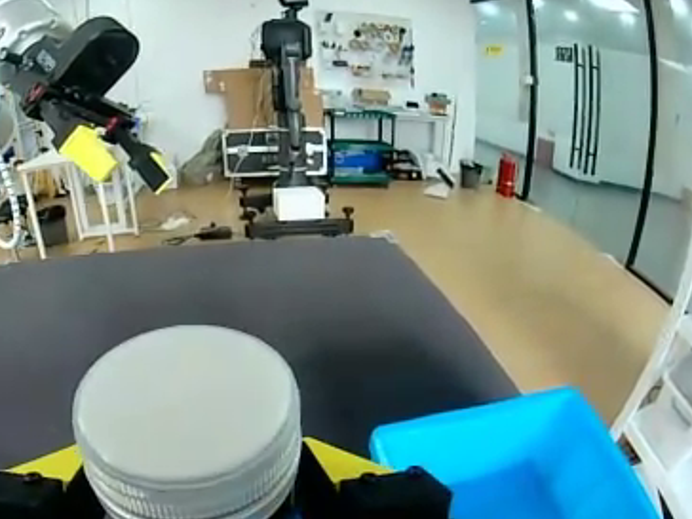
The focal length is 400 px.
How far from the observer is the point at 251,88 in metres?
3.510

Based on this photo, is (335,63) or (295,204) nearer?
(295,204)

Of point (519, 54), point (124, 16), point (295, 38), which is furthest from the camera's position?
point (519, 54)

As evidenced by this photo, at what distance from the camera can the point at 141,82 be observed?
341.0cm

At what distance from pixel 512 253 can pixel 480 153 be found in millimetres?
2474

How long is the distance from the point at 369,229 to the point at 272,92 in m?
1.157

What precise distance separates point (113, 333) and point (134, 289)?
98 millimetres

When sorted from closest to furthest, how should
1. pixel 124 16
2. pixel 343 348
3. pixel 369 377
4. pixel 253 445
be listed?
pixel 253 445 < pixel 369 377 < pixel 343 348 < pixel 124 16

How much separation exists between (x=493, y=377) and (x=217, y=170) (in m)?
3.840

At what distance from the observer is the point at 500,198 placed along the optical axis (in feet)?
13.266

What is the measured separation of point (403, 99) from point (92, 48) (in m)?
4.566

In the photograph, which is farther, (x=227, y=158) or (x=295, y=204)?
(x=227, y=158)

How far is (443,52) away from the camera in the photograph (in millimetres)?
4280

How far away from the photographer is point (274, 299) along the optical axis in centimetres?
46.9

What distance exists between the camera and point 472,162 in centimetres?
440.6

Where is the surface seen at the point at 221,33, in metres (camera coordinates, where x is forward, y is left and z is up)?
(3.499, 1.071, 2.337)

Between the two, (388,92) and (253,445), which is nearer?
(253,445)

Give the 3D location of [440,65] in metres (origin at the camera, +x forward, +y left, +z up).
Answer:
(4.346, -1.266, 2.273)

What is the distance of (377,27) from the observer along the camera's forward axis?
397.3 cm

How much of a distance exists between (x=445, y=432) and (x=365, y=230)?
104.91 inches

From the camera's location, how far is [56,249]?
2196mm

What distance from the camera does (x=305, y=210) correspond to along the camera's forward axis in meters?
2.511

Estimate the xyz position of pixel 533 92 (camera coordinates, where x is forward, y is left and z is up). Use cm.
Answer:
(374.2, -213.6, 177.2)
